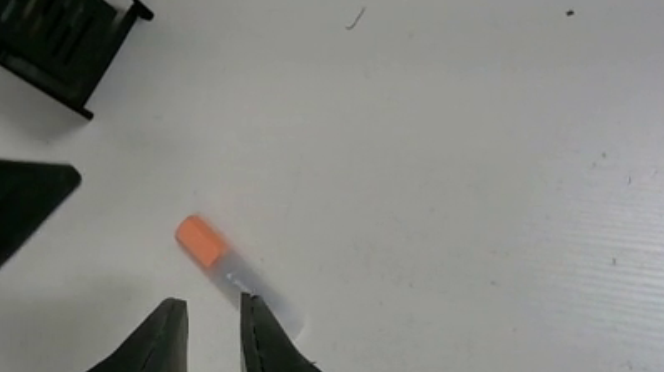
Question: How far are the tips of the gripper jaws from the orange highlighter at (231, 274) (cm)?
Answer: 28.3 cm

